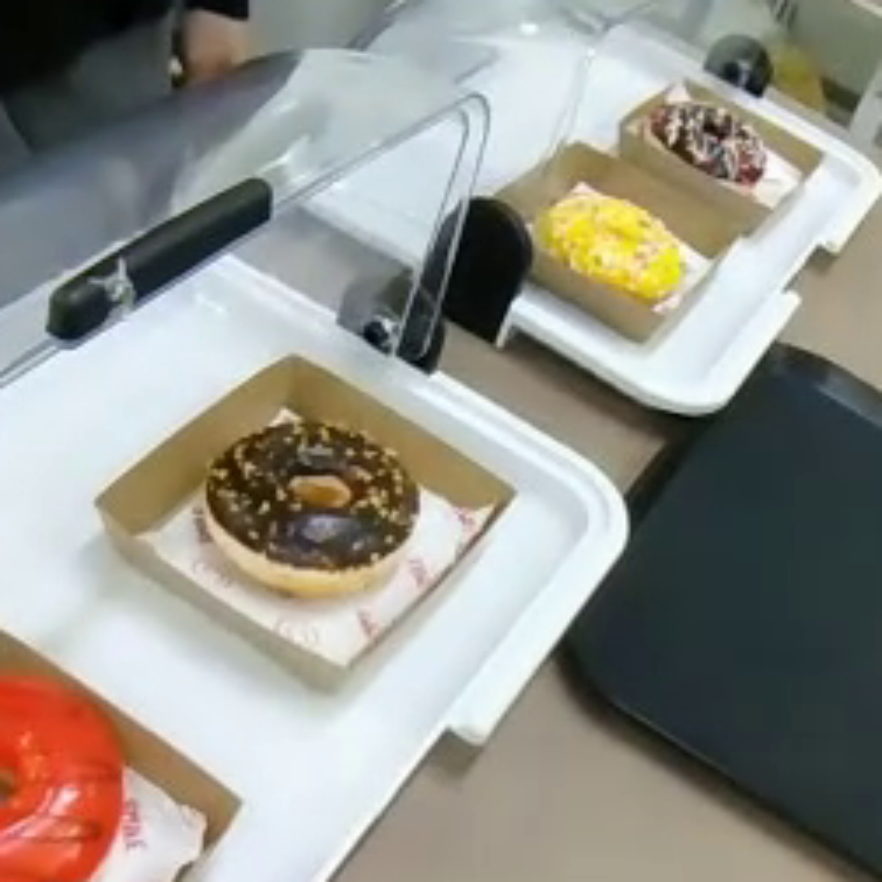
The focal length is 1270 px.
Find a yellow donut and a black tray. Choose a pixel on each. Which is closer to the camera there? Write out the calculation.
Yellow donut: pixel (600, 232), depth ≈ 74.9 cm
Black tray: pixel (841, 614), depth ≈ 63.6 cm
Compare the depths: 63.6 < 74.9
Closer: black tray
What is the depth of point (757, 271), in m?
0.821
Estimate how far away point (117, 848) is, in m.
0.431
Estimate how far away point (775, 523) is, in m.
0.669
